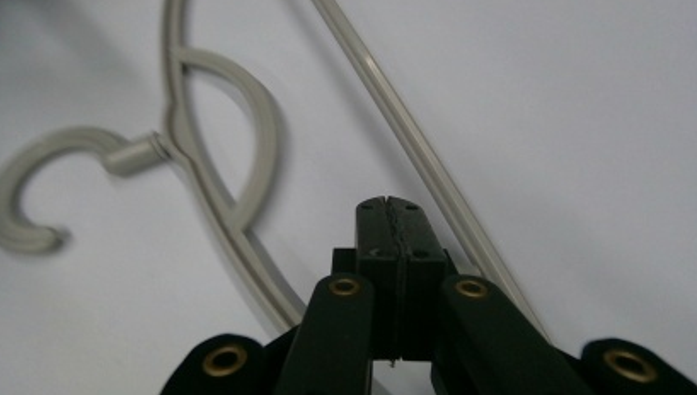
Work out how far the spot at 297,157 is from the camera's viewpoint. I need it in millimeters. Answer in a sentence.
The z-distance from the camera to the spot at 297,157 is 188 millimeters.

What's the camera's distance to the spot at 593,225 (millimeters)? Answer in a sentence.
The spot at 593,225 has a depth from the camera of 166 millimeters.

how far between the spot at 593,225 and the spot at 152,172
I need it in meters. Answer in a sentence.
The distance from the spot at 593,225 to the spot at 152,172 is 0.212 meters.

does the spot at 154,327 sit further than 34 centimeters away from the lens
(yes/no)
no

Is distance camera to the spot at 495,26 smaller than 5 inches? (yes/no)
no

